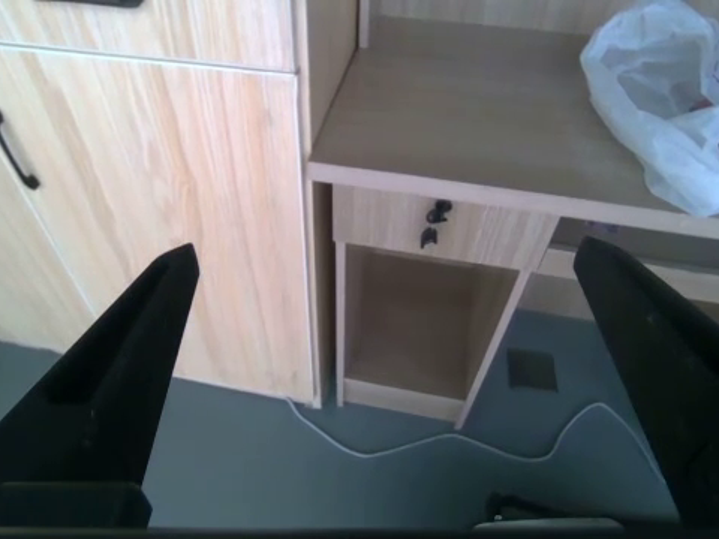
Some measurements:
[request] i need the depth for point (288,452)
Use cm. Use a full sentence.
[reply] The picture puts point (288,452) at a depth of 103.0 cm.
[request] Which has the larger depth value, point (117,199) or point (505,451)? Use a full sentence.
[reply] Comparing point (117,199) with point (505,451), the object at greater depth is point (505,451).
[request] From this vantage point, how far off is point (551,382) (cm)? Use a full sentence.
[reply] From where the picture was taken, point (551,382) is about 117.1 cm away.
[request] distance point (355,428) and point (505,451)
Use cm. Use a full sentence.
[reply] The actual distance between point (355,428) and point (505,451) is close to 32.6 cm.
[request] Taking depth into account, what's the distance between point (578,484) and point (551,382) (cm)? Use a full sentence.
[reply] A straight line from point (578,484) to point (551,382) would be 22.7 cm long.
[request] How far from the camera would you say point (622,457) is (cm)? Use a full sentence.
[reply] The camera is separated from point (622,457) by 107.1 cm.
